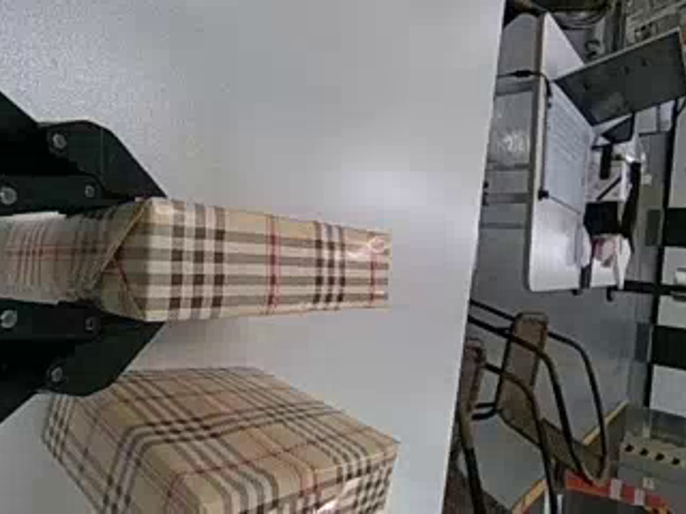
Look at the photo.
From where the camera is, is the plaid box at (266, 262) the more distant one compared to the spot at (37, 82)?
No
Of the spot at (500, 285) and the spot at (425, 476), which lies nearer to the camera?
spot at (425, 476)
How far into the scene is the spot at (219, 116), counting from the camera (centimeters)? Digits only.
24.7
